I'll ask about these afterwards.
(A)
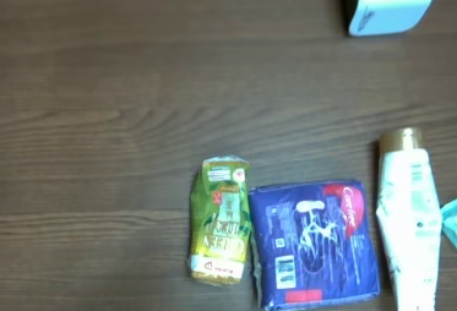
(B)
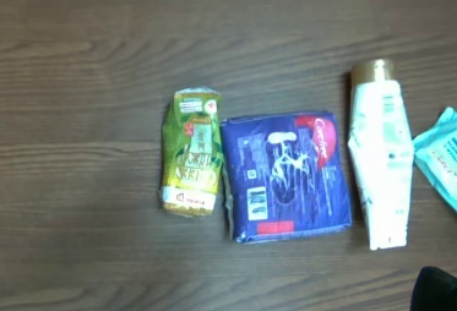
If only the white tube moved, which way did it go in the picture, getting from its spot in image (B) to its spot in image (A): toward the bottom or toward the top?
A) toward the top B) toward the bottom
B
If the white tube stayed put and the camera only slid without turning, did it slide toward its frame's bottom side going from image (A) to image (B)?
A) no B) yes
B
